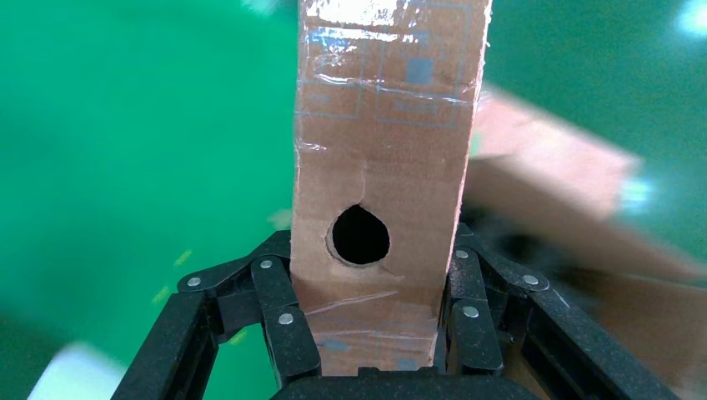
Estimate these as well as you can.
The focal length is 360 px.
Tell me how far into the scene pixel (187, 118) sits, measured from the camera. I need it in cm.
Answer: Around 52.9cm.
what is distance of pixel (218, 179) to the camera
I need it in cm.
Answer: Around 52.5cm.
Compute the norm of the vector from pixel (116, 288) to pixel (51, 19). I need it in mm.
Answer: Around 407mm.
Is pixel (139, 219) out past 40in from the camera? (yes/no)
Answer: No.
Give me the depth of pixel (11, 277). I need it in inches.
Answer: Around 20.6in.
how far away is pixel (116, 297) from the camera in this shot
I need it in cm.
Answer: Around 52.0cm.
